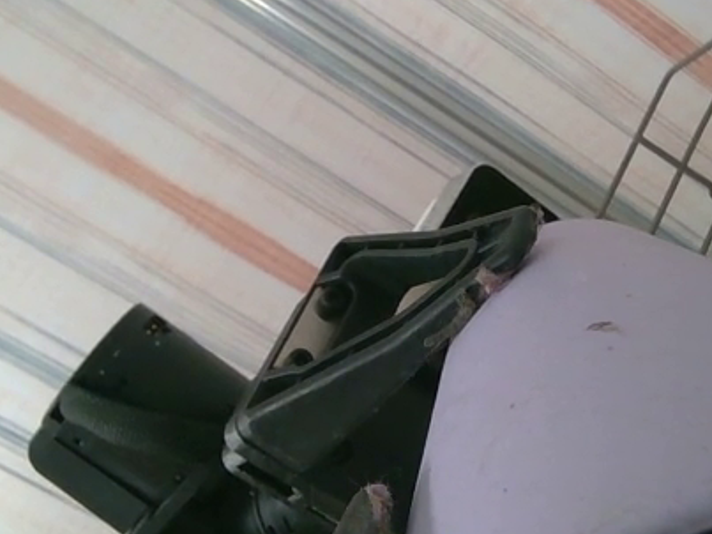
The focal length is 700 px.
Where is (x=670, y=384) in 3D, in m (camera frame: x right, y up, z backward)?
(0.032, -0.012, -0.069)

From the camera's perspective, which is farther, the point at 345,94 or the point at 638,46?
the point at 345,94

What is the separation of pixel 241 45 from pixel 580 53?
0.387 meters

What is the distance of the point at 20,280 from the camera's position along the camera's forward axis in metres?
0.749

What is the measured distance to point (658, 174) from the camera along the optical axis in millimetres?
724

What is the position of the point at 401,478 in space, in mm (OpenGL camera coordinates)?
(12, -55, -180)

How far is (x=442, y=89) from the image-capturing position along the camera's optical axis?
80.5cm

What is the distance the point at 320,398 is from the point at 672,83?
0.552 metres

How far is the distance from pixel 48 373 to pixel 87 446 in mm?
526

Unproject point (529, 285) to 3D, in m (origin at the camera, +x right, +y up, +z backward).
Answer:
(0.032, -0.003, -0.126)

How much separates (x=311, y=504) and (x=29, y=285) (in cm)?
65.8

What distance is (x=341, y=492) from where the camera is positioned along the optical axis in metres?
0.173

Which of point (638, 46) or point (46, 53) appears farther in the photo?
point (46, 53)

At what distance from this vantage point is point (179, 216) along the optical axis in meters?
0.783

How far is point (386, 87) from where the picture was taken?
0.820 metres

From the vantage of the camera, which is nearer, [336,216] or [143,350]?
[143,350]

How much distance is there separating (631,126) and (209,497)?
577 millimetres

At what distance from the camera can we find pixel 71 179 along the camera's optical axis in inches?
30.31

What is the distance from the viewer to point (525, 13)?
0.623 metres

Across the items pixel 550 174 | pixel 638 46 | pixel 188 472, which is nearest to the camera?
pixel 188 472

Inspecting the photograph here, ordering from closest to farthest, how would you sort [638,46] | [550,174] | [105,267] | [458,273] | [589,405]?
[589,405]
[458,273]
[638,46]
[105,267]
[550,174]

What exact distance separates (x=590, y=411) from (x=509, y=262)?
0.238 ft

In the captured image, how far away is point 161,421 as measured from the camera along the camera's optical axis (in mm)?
265
